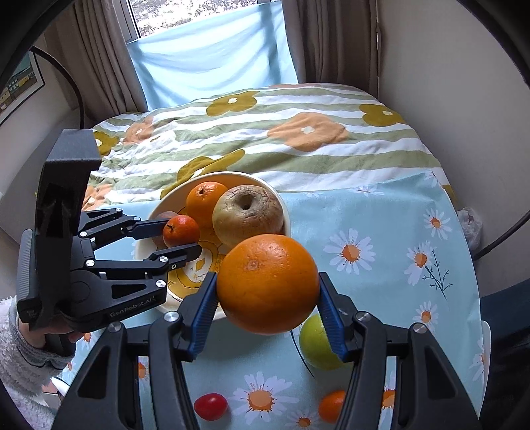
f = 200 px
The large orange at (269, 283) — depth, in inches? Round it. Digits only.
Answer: 3
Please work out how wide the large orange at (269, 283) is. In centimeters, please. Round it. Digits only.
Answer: 5
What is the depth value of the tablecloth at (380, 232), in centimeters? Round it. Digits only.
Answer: 23
